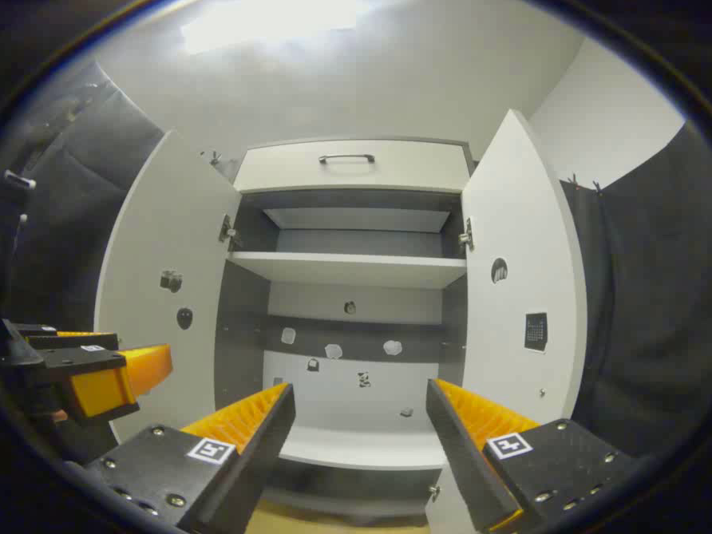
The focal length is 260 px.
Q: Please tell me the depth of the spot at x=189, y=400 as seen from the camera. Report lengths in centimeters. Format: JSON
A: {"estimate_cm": 31.4}
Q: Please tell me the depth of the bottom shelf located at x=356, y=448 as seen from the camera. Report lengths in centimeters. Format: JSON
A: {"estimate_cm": 41.0}
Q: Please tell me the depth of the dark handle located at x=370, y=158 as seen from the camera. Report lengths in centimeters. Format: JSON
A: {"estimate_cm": 49.5}
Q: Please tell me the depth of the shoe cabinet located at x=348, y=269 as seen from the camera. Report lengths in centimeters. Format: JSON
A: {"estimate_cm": 53.1}
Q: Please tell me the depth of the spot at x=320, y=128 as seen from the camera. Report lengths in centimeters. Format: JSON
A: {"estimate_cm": 144.7}
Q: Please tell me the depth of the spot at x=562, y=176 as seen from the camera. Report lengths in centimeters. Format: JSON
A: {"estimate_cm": 128.0}
